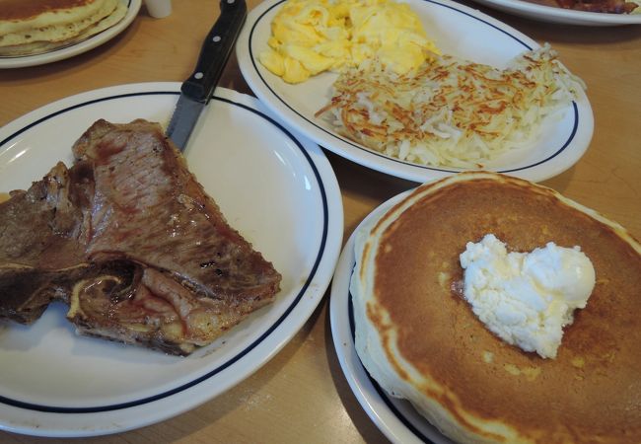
<question>From the camera, how far is the whipped butter dollop (millimetres)?</question>
<answer>217 millimetres</answer>
<question>what is distance between the whipped butter dollop located at 527,291 and the shredded potato located at 451,108
Give it in millimetres.</question>
<answer>150 millimetres</answer>
<question>Give me the depth of the shredded potato. Give it in millimetres.</question>
<answer>335 millimetres</answer>
<question>What's the z-distance of the spot at 133,308 from the camera (millimetres)?</question>
<answer>239 millimetres</answer>
<question>Out of the spot at 156,259 and the spot at 635,91, which is closer in?</question>
<answer>the spot at 156,259</answer>
<question>Estimate the distance between the camera and the spot at 483,145. Give it in millimetres.</question>
<answer>326 millimetres</answer>
<question>how far is the spot at 156,259 from the spot at 635,91 in real life
Give it in millimetres.</question>
<answer>343 millimetres</answer>
